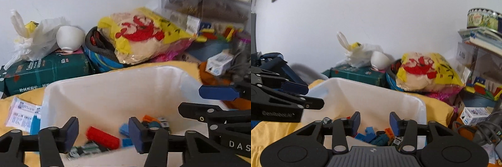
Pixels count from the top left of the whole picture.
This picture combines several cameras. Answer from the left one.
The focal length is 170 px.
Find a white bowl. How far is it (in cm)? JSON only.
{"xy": [70, 38], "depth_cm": 50.0}
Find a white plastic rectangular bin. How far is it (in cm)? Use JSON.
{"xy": [103, 89], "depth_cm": 32.0}
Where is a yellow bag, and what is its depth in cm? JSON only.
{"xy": [146, 34], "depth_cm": 41.4}
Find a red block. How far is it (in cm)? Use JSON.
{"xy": [102, 137], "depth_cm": 32.6}
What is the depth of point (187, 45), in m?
0.456
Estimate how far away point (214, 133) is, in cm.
10.5
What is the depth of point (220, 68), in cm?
35.2
